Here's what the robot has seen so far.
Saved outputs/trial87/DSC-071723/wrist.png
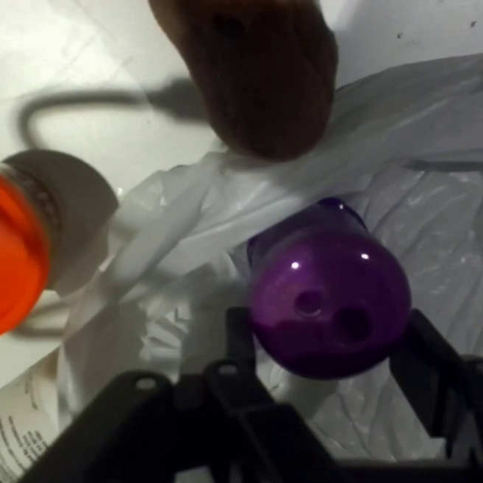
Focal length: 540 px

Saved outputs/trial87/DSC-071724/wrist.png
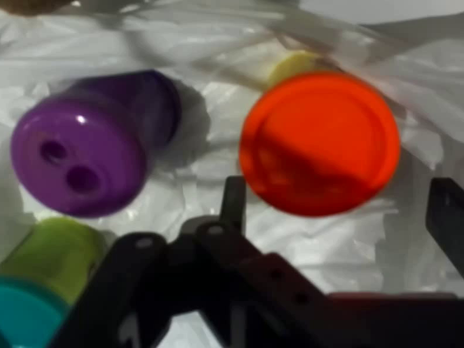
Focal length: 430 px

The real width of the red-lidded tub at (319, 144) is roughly 5.0 cm.
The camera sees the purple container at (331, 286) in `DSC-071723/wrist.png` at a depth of 14.6 cm.
